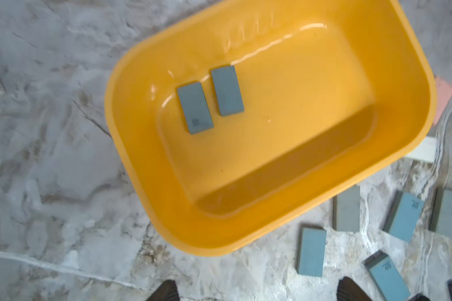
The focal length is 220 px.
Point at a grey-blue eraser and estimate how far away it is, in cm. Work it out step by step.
Position in the image: (223, 75)
Opposite edges: (222, 67), (232, 114)
Apparent size = √((232 − 222)² + (114 − 67)²) = 48 px
Real size ≈ 4.6 cm
Depth = focal length × real size / apparent size = 220 × 4.6 / 48 = 21.1 cm
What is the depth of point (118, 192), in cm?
22.5
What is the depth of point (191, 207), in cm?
22.1
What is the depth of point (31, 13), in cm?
23.0
